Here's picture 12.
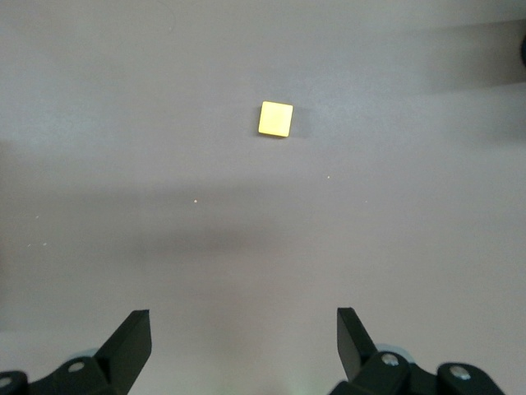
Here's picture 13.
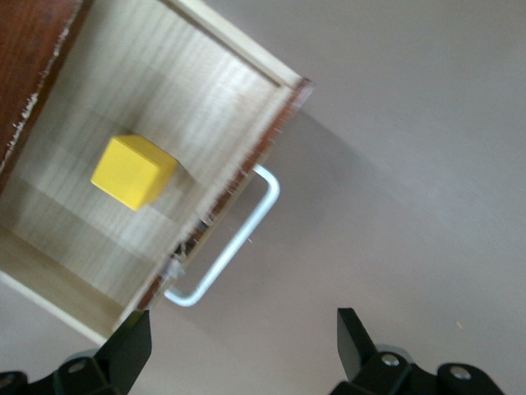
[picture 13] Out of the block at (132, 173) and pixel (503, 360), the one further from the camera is pixel (503, 360).
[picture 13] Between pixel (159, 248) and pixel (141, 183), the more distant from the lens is pixel (159, 248).
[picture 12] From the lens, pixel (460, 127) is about 54.1 cm away.
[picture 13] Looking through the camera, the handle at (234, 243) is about 31.9 cm away.
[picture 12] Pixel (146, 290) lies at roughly 62.4 cm from the camera.
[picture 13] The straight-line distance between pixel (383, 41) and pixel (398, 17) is 3.1 cm.
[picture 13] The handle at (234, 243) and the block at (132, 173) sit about 11.7 cm from each other.
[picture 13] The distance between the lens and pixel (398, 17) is 37.4 cm.
